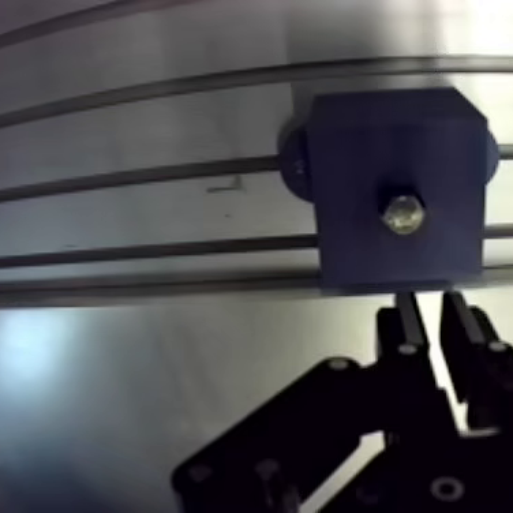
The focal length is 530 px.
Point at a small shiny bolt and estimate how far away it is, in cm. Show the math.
Location: (405, 214)
Edges: (390, 229), (418, 201)
Apparent size = √((418 - 390)² + (229 - 201)²) = 40 px
Actual size ≈ 1.6 cm
Depth = focal length · actual size / apparent size = 530 · 1.6 / 40 = 21.2 cm
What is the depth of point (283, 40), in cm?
25.2
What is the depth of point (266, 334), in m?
0.33
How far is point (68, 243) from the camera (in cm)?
31.2
